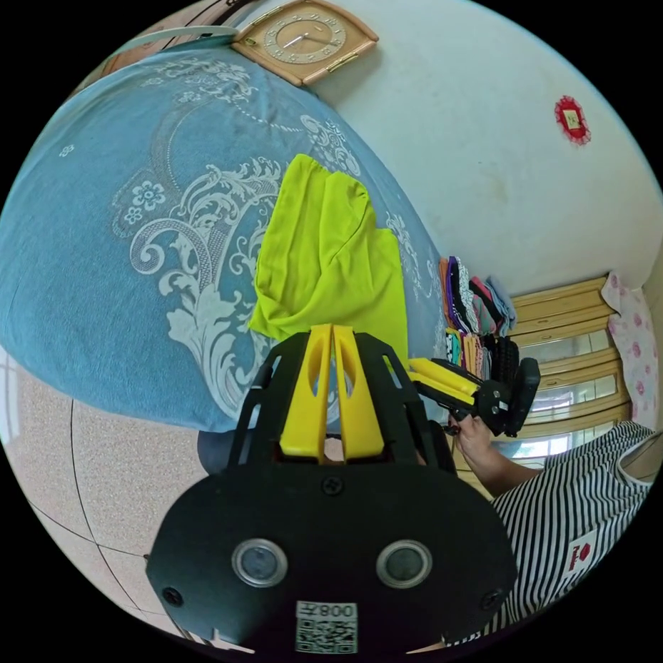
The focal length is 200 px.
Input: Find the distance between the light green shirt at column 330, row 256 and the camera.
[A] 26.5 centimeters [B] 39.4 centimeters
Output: B
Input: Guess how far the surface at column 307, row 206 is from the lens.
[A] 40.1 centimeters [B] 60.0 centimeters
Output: A
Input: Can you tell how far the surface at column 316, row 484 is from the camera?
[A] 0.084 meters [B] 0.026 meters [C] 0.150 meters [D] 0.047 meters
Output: D
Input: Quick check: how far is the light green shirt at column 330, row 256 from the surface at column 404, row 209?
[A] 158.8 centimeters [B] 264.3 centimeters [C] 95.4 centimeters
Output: C
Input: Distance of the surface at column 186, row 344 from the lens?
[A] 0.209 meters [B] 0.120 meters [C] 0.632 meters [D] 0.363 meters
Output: A
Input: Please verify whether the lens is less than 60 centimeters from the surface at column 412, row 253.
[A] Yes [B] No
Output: B
